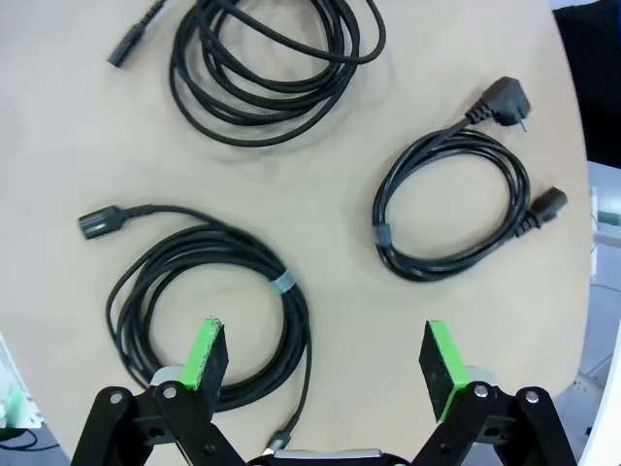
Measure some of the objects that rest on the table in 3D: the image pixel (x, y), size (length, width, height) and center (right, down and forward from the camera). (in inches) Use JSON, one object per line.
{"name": "coiled black cable", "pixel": [456, 139], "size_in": [7.0, 4.7, 0.9], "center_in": [5.0, -1.1, 10.0]}

